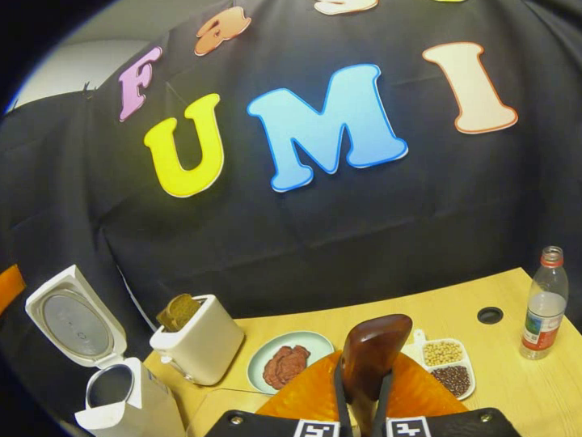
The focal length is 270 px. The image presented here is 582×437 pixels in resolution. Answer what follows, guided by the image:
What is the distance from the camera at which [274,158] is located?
643 mm

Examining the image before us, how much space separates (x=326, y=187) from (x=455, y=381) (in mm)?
534

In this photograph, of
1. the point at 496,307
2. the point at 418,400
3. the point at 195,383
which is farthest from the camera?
the point at 195,383

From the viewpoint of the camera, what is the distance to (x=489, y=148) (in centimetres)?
45.4

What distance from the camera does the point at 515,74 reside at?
36.8 cm

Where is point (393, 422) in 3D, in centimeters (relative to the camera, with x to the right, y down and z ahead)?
(2.7, 7.4, 5.3)

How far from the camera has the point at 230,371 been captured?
0.515 m

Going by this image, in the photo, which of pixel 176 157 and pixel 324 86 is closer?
pixel 324 86

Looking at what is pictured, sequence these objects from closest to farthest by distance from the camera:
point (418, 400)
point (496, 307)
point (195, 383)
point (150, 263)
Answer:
point (418, 400)
point (496, 307)
point (195, 383)
point (150, 263)

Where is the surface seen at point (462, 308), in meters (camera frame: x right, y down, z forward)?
(0.341, 0.209, 0.411)

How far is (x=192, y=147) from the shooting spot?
712 millimetres

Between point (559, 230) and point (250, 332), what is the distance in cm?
89.5

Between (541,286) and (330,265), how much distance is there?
1.677 feet

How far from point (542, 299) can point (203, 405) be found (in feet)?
2.233

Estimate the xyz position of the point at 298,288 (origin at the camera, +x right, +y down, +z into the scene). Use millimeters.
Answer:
(16, 223, 712)

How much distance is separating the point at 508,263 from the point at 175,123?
1.074m

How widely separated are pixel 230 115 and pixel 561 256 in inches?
30.62

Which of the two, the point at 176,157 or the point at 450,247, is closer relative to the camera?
the point at 450,247

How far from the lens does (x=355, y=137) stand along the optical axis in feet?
1.859

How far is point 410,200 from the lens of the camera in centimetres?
55.4

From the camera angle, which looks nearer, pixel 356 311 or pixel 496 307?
pixel 496 307

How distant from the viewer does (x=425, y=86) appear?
1.571 feet

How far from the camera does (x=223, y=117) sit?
662 millimetres
